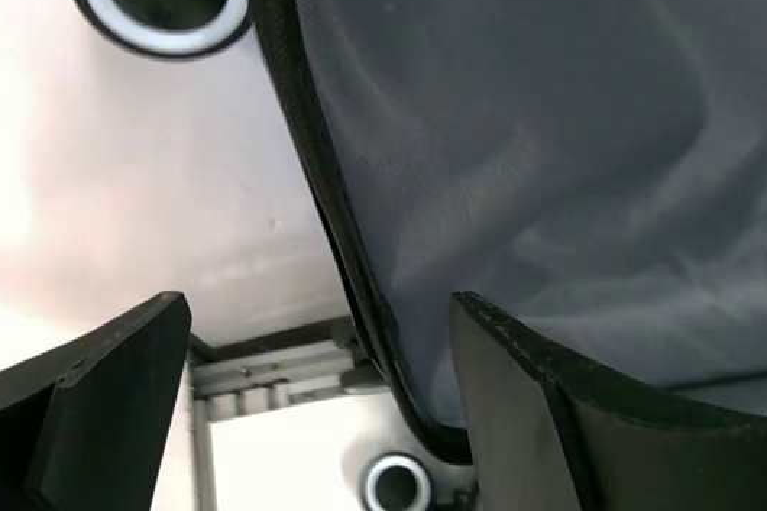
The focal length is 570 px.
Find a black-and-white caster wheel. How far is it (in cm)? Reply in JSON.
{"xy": [398, 500], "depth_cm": 40.7}
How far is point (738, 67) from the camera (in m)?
0.230
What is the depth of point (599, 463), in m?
0.064
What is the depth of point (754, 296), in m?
0.371
